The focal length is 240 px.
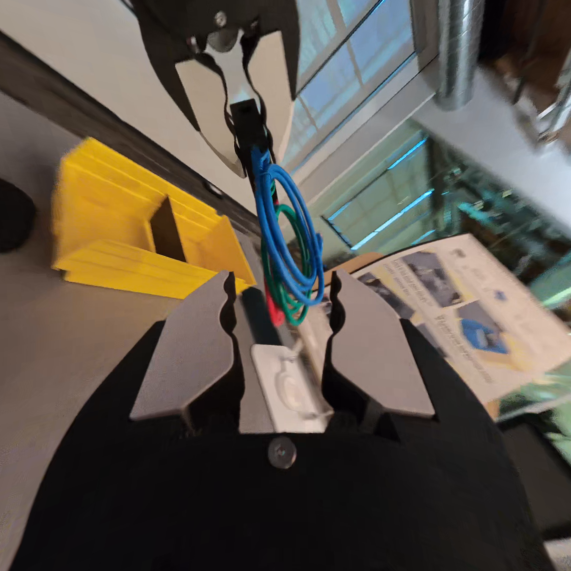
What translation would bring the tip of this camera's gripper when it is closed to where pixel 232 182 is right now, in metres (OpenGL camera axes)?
(-0.695, 1.338, -2.981)

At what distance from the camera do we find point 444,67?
2391mm

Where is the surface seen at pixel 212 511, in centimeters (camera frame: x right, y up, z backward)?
(-1.3, -4.0, -4.2)

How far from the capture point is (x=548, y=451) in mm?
627

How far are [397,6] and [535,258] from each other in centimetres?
383.7

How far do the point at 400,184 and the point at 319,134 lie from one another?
7.488 ft

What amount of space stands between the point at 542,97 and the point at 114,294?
3.799 m

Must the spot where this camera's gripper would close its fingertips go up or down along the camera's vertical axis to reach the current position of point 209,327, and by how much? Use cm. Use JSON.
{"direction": "down", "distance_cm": 2.2}

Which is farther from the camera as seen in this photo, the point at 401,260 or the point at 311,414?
the point at 311,414

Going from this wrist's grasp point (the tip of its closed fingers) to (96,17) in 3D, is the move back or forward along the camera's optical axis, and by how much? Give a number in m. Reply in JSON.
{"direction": "forward", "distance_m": 1.572}

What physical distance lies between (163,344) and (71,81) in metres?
3.071

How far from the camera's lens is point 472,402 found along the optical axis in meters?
0.064

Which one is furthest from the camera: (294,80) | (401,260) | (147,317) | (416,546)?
(401,260)

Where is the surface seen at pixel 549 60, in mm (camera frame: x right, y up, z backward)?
(2566, 2190, -2329)

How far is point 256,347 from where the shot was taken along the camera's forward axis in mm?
539

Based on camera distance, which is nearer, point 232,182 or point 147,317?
point 147,317

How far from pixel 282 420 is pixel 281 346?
0.192 m

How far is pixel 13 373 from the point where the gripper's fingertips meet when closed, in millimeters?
284

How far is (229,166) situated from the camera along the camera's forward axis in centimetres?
21.4

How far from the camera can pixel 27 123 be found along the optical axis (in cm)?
41.6

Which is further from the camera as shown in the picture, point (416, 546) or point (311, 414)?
point (311, 414)

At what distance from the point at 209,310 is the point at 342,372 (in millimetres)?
56

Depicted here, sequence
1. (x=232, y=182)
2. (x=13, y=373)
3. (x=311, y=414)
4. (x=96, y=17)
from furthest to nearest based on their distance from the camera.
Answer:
(x=232, y=182) → (x=96, y=17) → (x=311, y=414) → (x=13, y=373)

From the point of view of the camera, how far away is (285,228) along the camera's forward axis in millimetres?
3632

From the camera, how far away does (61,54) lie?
1787mm

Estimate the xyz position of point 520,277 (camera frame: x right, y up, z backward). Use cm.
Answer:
(433.0, 15.6, -441.8)

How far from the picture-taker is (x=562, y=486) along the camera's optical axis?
58.1 cm
